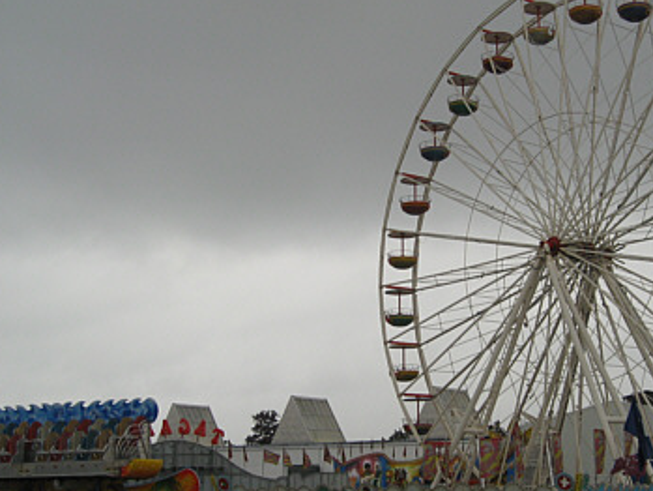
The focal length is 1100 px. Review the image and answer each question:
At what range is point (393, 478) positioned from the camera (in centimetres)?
3690

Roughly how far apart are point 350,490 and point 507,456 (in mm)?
9033

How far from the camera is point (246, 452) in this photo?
57.1 m

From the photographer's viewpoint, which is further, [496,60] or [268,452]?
[268,452]

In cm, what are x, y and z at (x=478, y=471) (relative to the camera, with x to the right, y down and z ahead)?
(499, 744, 3592)

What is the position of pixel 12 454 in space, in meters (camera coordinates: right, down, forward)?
(-11.11, 7.41, 39.89)

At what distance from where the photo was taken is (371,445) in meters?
56.1

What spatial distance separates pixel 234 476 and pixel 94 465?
4.95m

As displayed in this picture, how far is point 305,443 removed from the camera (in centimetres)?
6699

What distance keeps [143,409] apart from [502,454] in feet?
39.0

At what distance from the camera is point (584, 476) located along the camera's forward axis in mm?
27322

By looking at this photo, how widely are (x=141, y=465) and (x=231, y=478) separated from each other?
13.0ft

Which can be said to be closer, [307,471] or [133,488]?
[133,488]

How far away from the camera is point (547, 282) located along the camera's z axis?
3716 centimetres

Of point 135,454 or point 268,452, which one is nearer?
point 135,454

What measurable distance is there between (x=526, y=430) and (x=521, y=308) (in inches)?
365

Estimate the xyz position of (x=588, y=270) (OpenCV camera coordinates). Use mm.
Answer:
(8792, 843, 36539)

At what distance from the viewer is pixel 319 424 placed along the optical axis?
250ft

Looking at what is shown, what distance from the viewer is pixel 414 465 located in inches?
1872

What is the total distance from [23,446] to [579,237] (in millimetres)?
20679

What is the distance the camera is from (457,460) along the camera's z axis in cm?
3503
